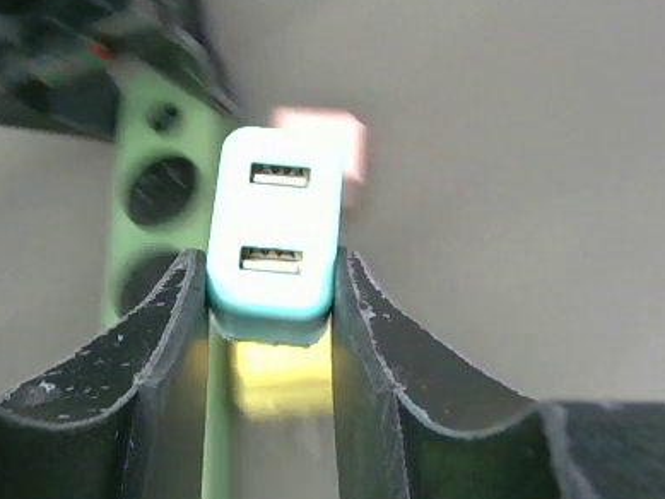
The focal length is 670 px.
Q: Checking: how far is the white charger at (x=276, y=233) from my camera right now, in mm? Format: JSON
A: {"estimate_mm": 138}
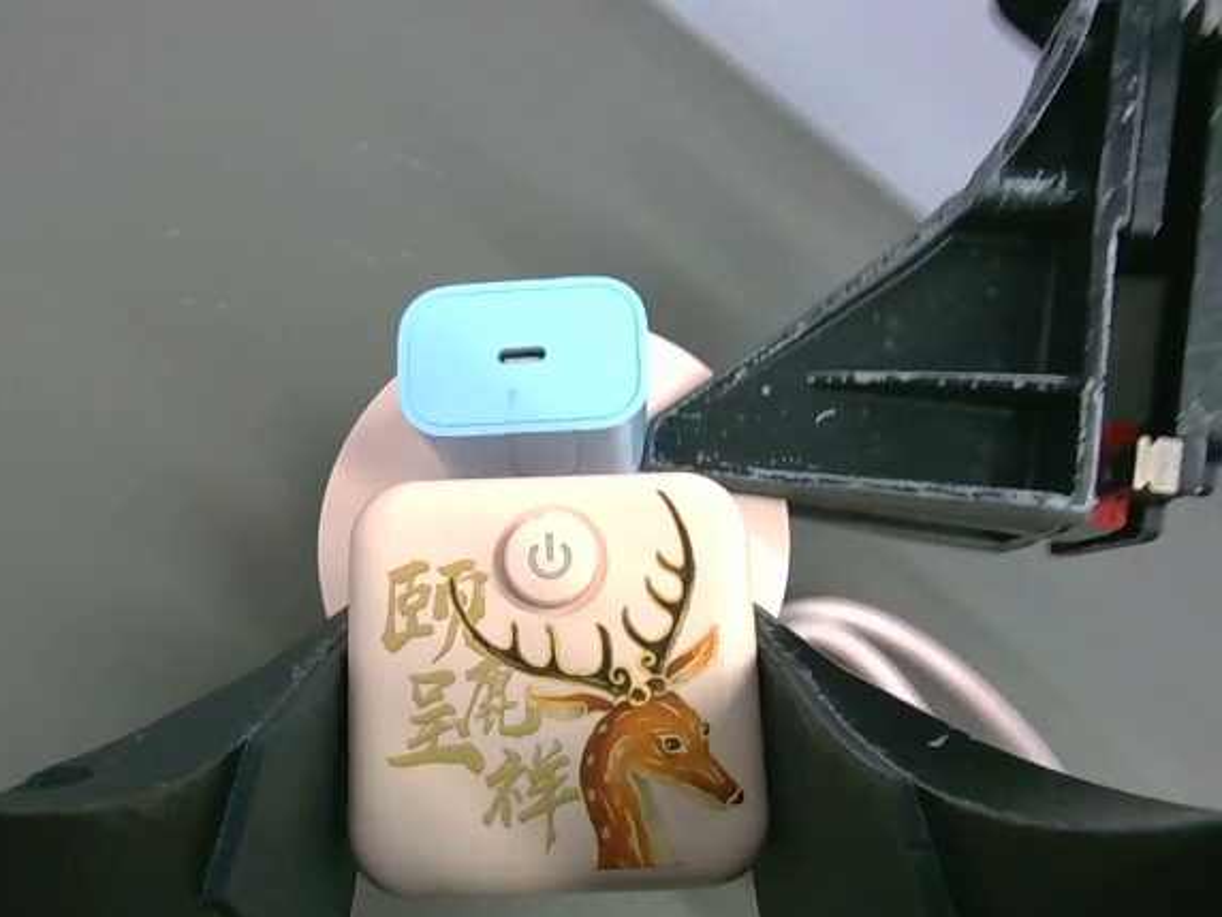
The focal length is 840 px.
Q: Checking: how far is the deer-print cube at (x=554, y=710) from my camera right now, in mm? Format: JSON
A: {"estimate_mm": 106}
